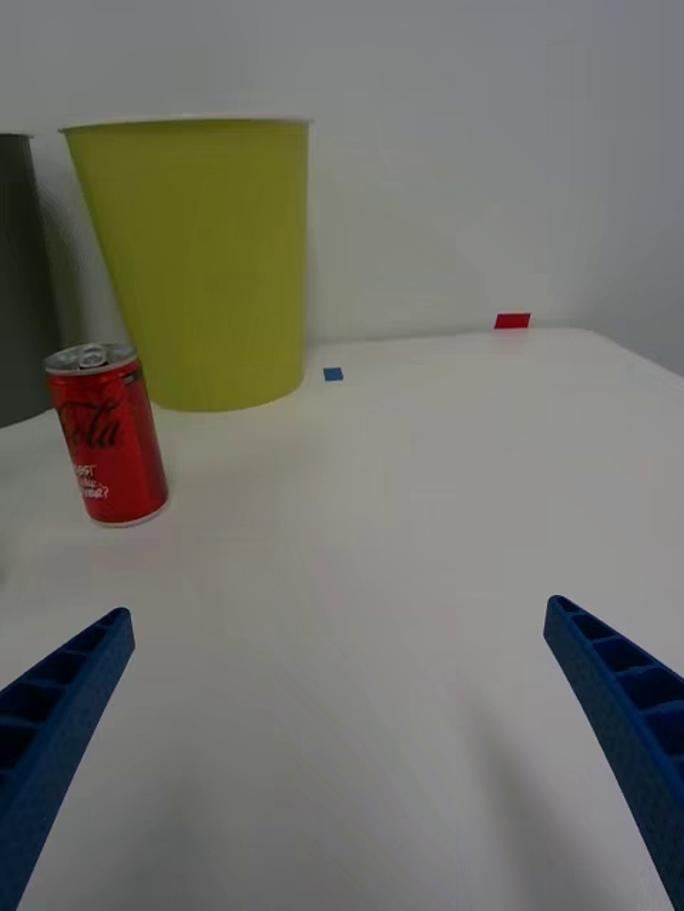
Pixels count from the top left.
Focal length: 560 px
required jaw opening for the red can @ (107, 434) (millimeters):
50
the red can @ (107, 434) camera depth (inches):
12.6
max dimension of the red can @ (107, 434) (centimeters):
11.4
